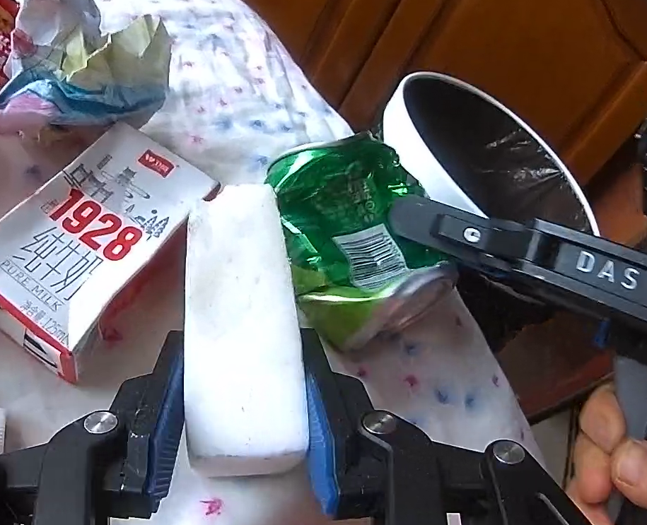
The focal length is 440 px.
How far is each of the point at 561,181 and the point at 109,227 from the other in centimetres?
35.7

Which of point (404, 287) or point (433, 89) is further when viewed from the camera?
point (433, 89)

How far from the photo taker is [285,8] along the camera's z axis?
0.641m

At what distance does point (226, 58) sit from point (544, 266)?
0.211 meters

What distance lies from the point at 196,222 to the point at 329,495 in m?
0.082

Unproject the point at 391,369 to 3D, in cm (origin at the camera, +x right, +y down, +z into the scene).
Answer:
(2.8, 4.3, 17.1)

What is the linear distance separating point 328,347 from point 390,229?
0.173 ft

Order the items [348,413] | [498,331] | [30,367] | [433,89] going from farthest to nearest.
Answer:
[433,89] → [498,331] → [30,367] → [348,413]

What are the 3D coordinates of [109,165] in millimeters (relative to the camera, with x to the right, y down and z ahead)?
(-72, -33, 132)

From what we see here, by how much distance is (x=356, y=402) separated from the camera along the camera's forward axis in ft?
0.305

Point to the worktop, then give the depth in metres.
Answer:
(436, 390), 0.175 metres

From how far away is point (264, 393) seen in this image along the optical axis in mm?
97

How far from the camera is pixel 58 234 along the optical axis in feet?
0.366

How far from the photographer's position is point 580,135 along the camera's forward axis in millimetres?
618

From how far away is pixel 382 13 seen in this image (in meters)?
0.603

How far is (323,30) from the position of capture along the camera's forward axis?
651 mm

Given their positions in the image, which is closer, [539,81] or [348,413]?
[348,413]

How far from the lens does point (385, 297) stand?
14.8 centimetres

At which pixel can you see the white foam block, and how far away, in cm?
(245, 326), 10.5 cm

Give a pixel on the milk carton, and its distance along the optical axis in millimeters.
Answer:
(90, 256), 113 millimeters
